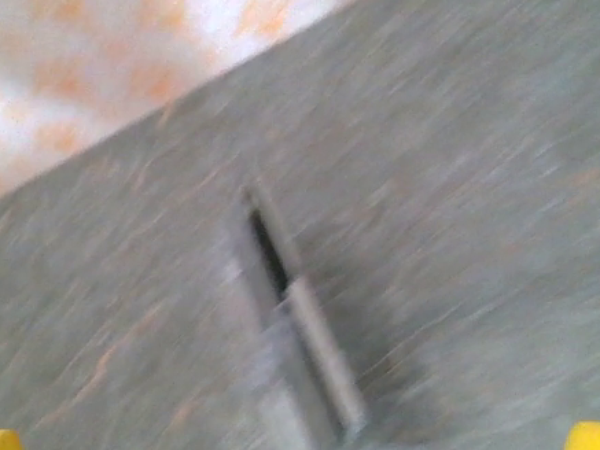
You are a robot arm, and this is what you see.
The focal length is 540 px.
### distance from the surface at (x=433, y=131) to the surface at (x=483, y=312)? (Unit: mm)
154 mm

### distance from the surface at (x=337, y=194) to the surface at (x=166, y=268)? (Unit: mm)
184 mm

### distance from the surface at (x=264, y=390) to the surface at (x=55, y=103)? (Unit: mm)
392 mm

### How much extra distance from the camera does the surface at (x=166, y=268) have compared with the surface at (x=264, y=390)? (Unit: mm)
96 mm

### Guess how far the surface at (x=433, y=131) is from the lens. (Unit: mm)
437 mm

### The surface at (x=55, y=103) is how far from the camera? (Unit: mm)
584 mm

